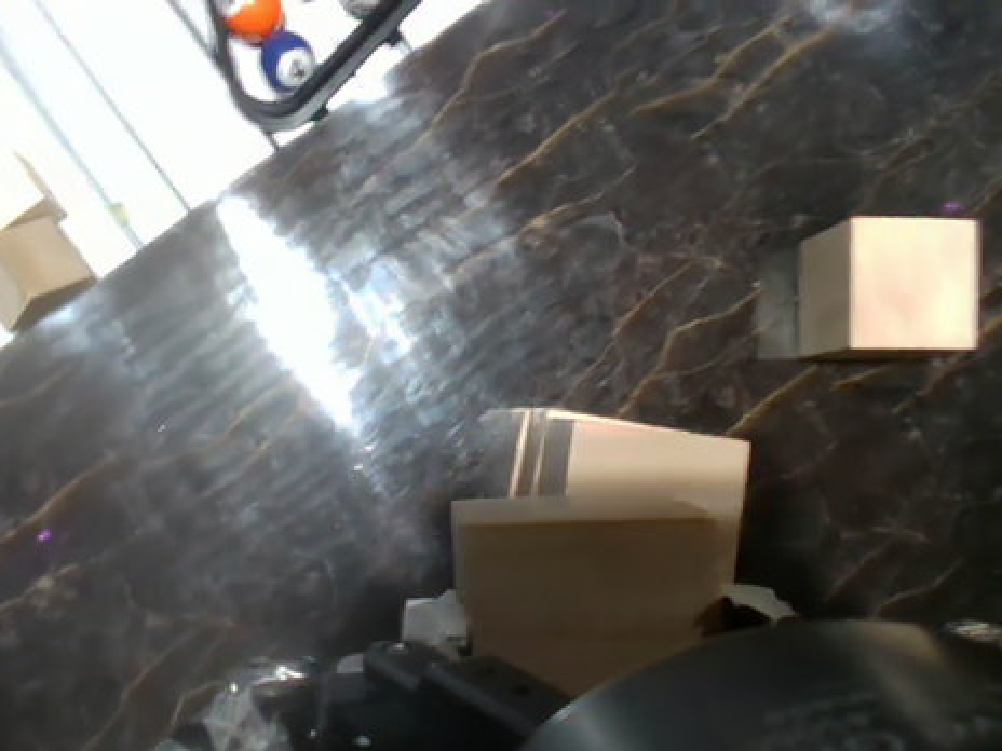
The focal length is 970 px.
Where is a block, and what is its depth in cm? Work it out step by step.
Pixel: (884, 268)
Edges: (888, 219), (888, 354)
Apparent size = 354 − 219 = 135 px
Physical size ≈ 5.2 cm
Depth = focal length × physical size / apparent size = 970 × 5.2 / 135 = 37.4 cm
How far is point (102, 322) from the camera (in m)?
0.415
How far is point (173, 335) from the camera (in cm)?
41.6
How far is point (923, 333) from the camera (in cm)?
37.4
